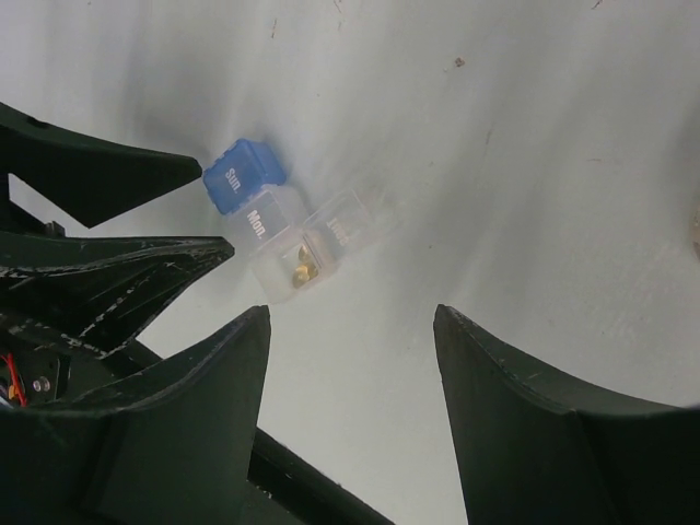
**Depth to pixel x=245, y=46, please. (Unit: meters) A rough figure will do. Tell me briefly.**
Roughly 0.24 meters.

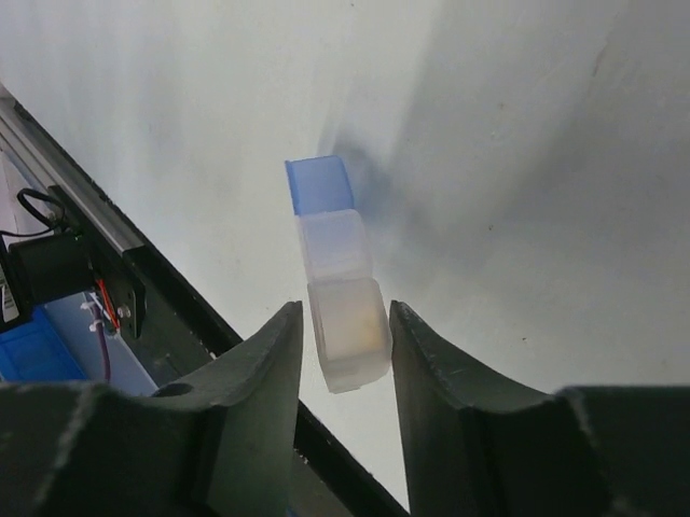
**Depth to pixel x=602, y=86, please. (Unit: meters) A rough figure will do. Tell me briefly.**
Roughly 0.12 meters.

